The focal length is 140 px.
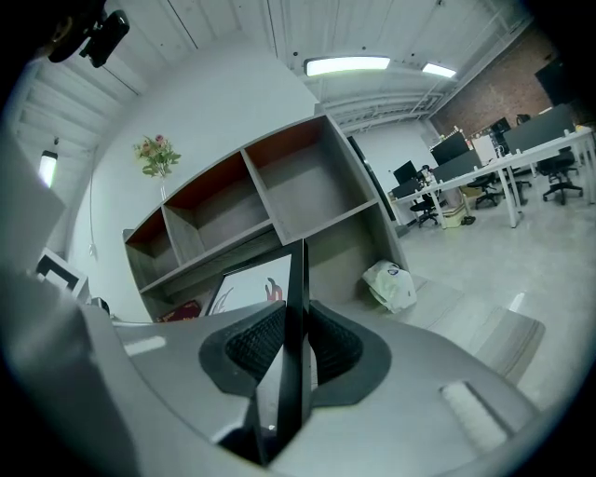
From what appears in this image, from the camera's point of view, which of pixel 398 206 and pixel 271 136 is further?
pixel 398 206

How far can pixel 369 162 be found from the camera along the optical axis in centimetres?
303.4

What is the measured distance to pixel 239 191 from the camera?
0.45m

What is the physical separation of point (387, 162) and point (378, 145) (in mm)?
507

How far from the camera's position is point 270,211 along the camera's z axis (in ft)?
1.05

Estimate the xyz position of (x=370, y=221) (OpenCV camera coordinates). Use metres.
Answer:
(0.217, -0.036, 0.400)

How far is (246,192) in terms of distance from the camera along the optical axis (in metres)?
0.45

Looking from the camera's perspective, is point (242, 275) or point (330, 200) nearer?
point (242, 275)

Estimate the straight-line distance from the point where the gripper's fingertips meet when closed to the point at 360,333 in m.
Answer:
0.06

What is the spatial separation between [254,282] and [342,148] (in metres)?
0.39

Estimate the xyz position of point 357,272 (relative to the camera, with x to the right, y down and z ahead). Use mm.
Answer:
(196, 132, 442)

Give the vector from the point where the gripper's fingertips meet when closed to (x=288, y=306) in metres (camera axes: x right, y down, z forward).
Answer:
(-0.002, 0.011, 0.008)

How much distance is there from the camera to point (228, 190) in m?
0.46

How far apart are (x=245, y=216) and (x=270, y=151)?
22.3 cm

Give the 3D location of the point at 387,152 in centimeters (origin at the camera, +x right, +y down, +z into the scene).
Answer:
(228.7, -207.2, 296.1)

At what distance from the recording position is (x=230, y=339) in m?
0.05

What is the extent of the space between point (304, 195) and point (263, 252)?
228 mm

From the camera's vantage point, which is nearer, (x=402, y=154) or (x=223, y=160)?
(x=223, y=160)

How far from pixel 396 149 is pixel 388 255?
4.11m

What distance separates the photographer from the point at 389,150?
2952 mm

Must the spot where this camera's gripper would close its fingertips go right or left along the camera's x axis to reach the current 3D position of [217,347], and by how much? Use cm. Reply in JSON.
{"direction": "left", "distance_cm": 2.7}

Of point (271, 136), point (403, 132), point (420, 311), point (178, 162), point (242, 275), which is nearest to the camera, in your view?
point (242, 275)

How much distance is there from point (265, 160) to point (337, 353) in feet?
1.59

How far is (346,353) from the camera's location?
63mm

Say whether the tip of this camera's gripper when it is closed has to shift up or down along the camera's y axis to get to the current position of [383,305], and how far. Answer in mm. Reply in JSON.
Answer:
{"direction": "down", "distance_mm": 143}

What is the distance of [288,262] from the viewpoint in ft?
0.48

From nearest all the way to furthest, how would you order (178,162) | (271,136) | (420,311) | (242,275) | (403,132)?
(242,275) < (420,311) < (271,136) < (178,162) < (403,132)
